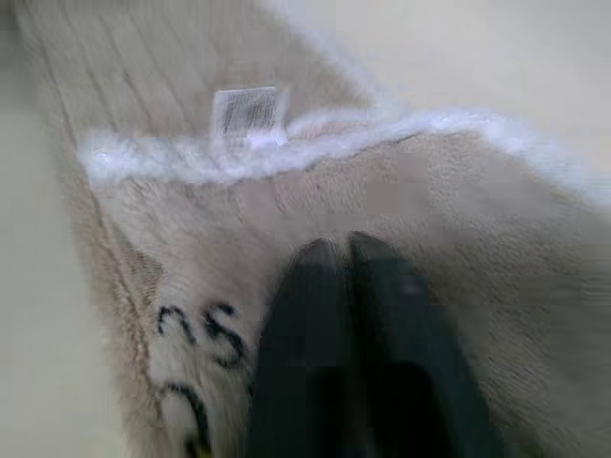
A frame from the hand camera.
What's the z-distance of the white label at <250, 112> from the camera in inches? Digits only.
4.8
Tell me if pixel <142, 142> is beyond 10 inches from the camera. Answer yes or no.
no
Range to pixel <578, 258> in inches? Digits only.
3.6
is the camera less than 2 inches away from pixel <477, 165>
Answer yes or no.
no
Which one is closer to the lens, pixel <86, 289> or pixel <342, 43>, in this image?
pixel <86, 289>
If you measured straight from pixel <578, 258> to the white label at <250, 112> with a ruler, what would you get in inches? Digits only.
4.0
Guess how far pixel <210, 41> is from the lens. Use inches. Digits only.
6.0
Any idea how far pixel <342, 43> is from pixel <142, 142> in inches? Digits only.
4.1
